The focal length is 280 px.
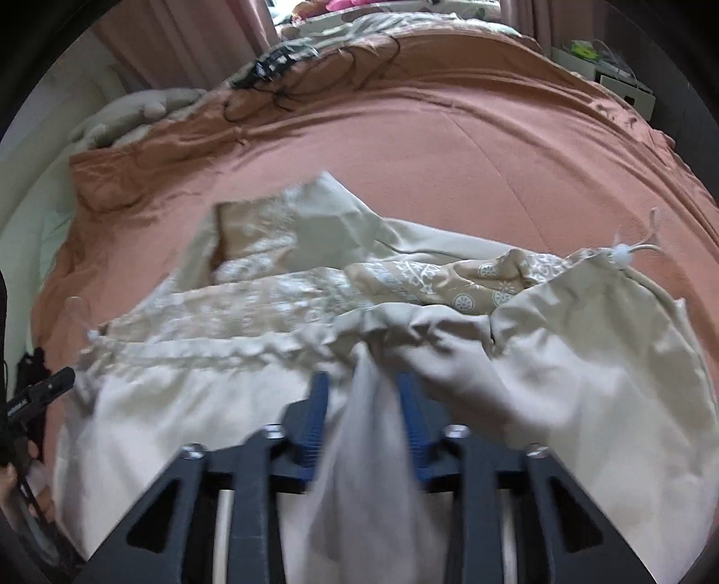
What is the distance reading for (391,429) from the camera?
119mm

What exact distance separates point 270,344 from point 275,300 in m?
0.030

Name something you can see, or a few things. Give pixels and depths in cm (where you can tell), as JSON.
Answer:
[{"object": "gathered drawstring hem", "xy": [225, 351], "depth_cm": 16.6}, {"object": "white toggle", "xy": [623, 256]}]

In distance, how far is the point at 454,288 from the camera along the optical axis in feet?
0.473

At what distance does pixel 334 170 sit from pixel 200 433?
0.270 meters

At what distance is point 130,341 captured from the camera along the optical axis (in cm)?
21.0

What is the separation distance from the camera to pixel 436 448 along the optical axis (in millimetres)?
73

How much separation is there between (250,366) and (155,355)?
0.105 meters

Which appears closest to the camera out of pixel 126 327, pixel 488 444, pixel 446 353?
pixel 488 444

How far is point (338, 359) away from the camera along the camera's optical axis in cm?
14.5

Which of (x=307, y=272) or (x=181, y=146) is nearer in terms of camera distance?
(x=307, y=272)

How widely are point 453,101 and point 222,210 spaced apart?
33.5 centimetres

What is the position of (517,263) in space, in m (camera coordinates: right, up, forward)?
(0.089, 0.027, 0.140)

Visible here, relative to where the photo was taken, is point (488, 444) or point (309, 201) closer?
point (488, 444)

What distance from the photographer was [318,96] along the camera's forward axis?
39.3 cm

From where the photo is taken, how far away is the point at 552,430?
8.9cm

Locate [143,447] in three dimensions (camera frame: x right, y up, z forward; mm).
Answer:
(-164, -103, 138)

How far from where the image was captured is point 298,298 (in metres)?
0.168
